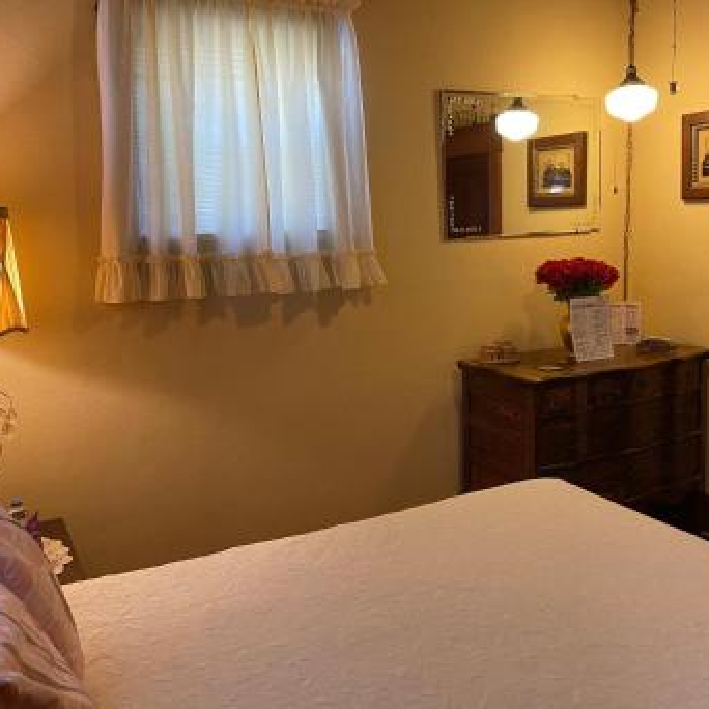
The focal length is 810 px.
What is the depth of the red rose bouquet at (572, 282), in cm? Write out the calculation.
Endpoints: (535, 282), (619, 273)
Actual size: about 37.2 cm
Size in the image = sqrt((619 - 535)^2 + (282 - 273)^2) = 84 px
Depth = focal length * actual size / size in the image = 810 * 37.2 / 84 = 358.7 cm
